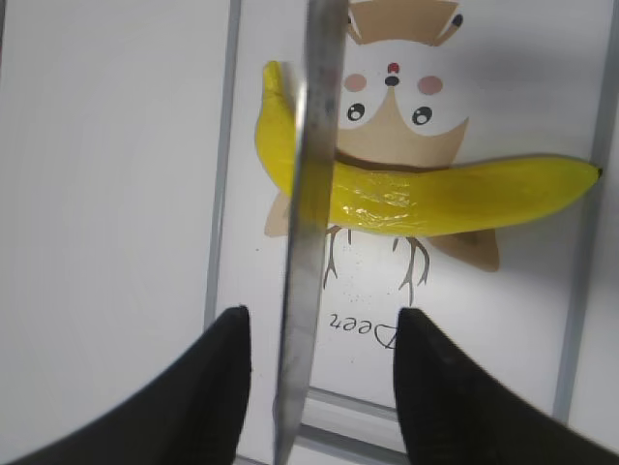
how far up or down should you move the gripper, in its own frame, to line up on the banana in centimeters?
Answer:
Up 0.3 cm.
side-to-side offset of the banana from fingertips
A. right 9.0 cm B. left 9.0 cm
Answer:
A. right 9.0 cm
After going 6 cm forward, am I still short of the banana?
A. No B. Yes
Answer:
B. Yes
